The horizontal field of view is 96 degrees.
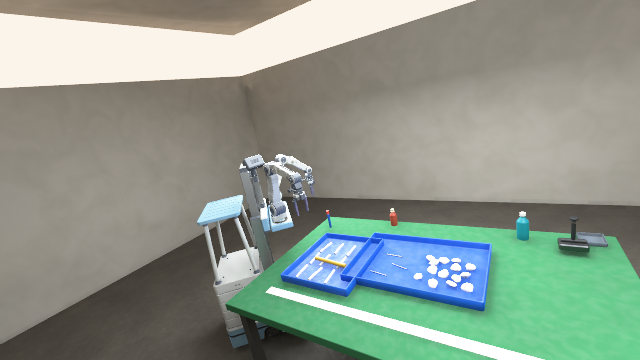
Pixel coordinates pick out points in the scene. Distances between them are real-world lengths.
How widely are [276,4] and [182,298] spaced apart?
4.539m

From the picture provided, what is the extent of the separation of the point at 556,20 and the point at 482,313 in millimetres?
3471

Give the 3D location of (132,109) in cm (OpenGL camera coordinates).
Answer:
(-271.0, 101.9, -416.3)

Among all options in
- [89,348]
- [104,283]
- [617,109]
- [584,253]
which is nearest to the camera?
[584,253]

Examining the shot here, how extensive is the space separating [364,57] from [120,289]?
465.7 centimetres

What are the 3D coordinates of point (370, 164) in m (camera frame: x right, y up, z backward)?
(0.858, 0.263, -4.896)

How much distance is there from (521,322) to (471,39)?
3476mm

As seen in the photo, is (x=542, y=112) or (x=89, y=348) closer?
(x=89, y=348)

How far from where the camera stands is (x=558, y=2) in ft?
10.114

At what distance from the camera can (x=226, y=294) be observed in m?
2.236

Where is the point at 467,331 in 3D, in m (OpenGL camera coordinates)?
(0.651, -0.669, -1.272)

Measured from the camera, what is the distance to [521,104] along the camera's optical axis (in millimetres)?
3534

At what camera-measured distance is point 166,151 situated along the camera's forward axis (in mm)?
4560

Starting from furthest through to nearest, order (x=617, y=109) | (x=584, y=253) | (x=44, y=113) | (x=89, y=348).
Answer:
1. (x=44, y=113)
2. (x=617, y=109)
3. (x=89, y=348)
4. (x=584, y=253)

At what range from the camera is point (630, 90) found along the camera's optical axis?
3009 millimetres

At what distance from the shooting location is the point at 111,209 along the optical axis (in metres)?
3.932

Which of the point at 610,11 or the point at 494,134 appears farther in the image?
the point at 494,134

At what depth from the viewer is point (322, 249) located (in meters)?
2.169

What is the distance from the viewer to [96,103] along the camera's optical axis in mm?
3807

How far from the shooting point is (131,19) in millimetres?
4163

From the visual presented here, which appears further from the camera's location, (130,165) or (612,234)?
(130,165)

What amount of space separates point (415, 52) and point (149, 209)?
176.44 inches

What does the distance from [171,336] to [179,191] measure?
8.464ft
